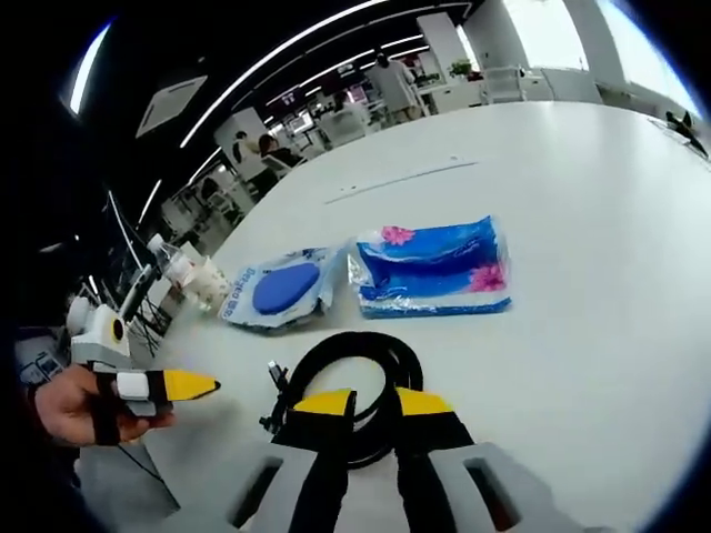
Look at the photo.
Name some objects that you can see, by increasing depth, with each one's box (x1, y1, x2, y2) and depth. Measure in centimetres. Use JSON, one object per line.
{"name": "coiled black cable", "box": [260, 332, 423, 470], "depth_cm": 12.0}
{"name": "blue tissue pack", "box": [348, 217, 511, 319], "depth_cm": 18.0}
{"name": "blue tissue pack", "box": [220, 248, 344, 332], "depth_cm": 26.3}
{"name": "clear plastic bottle", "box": [148, 234, 229, 311], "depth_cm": 29.1}
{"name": "white office chair", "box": [319, 109, 368, 148], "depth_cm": 222.6}
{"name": "white office chair", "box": [262, 154, 292, 180], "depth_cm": 241.7}
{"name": "white office chair", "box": [208, 191, 234, 215], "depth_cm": 364.6}

